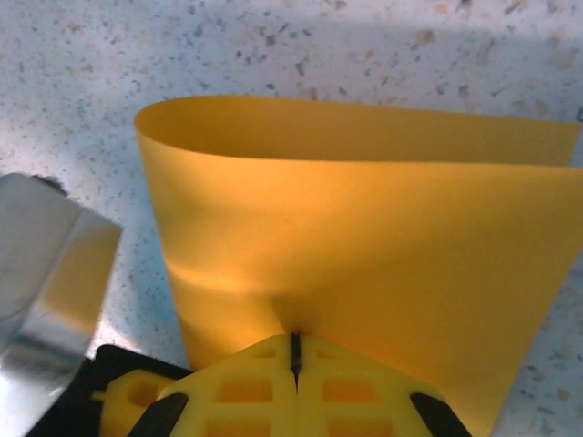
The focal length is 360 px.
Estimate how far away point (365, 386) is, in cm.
7.0
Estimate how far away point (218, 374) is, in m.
0.07
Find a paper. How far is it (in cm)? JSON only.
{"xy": [410, 237], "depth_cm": 6.9}
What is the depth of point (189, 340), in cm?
11.8
